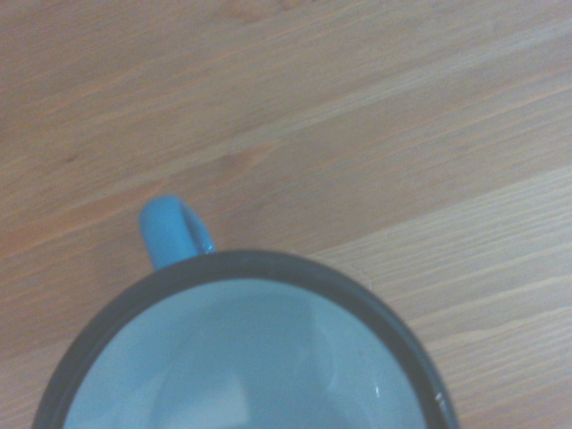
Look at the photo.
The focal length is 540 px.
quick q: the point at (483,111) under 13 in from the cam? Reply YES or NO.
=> YES
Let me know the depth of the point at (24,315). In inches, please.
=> Approx. 7.9 in
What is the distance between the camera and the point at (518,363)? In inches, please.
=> Approx. 7.3 in
